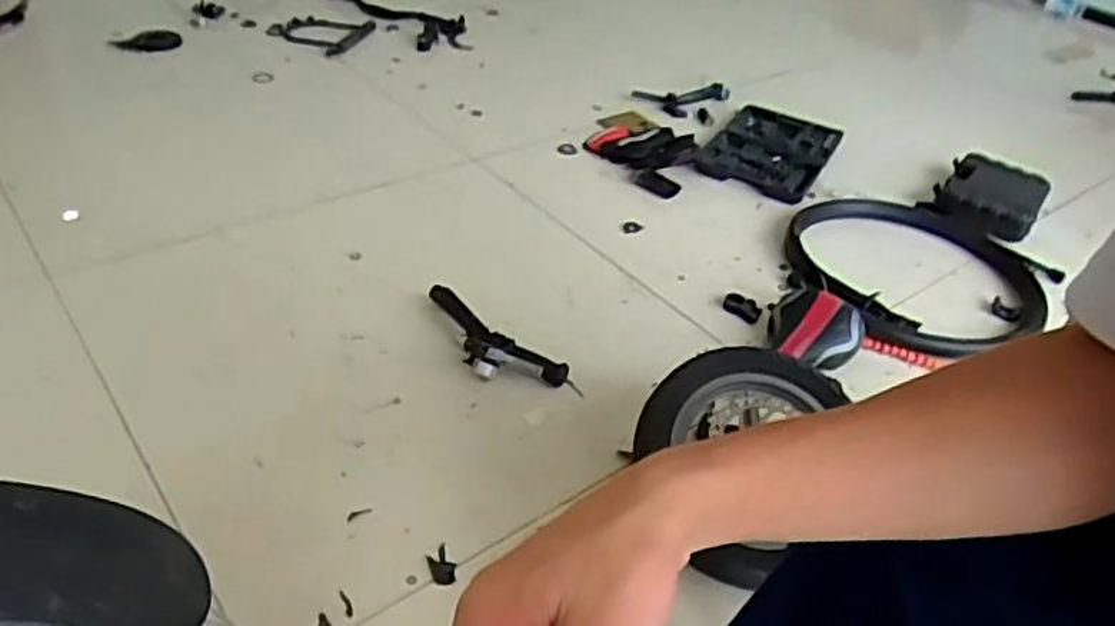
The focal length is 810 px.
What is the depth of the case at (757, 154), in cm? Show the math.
Edges: (690, 163), (843, 132)
Real span ≈ 34.7 cm
Span in the image = √((843 − 690)² + (163 − 132)²) = 156 px
Distance = focal length × real span ÷ span in the image = 810 × 34.7 ÷ 156 = 180.2 cm
